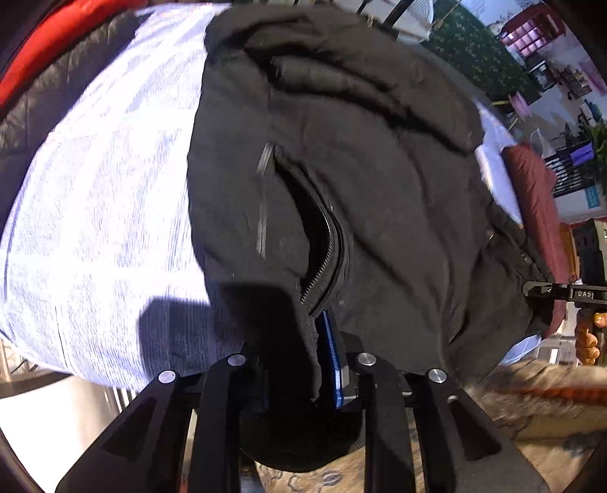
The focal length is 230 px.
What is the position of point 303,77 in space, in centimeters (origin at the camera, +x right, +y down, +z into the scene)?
(0.1, -17.8, 18.5)

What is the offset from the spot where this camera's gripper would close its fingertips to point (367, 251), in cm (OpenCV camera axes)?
(5.0, -3.7, 4.6)

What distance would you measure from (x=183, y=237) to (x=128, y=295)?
6.5cm

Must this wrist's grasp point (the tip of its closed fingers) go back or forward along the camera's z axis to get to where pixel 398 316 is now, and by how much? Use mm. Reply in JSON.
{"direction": "forward", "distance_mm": 39}

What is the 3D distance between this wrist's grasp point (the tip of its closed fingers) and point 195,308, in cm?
8.0

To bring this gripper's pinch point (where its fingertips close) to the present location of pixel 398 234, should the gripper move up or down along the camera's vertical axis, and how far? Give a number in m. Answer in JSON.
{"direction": "up", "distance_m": 0.051}

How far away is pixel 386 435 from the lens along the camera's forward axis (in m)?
0.044

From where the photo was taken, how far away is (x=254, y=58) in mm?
182

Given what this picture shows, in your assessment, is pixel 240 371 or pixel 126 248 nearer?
pixel 240 371

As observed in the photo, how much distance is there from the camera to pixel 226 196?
0.145 metres

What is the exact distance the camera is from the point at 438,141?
0.843 feet

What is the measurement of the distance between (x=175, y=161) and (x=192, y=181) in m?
0.052

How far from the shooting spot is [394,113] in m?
0.233

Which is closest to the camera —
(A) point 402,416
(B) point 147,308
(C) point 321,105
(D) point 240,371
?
(A) point 402,416

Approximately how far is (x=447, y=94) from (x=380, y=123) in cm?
12.8

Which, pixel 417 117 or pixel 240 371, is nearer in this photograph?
pixel 240 371

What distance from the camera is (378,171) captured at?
7.86 inches

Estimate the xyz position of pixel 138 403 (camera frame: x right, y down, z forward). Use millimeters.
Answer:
(-53, 48, 49)

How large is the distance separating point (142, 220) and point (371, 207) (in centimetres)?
18.9

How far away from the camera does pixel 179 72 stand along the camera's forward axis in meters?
0.189

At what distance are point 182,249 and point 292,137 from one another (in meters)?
0.132

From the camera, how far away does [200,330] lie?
148 mm

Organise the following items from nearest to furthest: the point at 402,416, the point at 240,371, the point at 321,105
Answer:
the point at 402,416, the point at 240,371, the point at 321,105

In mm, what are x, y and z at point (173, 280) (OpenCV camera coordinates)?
(-96, 20, 153)

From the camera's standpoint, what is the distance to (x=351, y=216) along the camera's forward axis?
17.7 cm

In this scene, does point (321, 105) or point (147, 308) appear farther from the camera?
point (321, 105)

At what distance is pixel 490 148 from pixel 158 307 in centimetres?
68.9
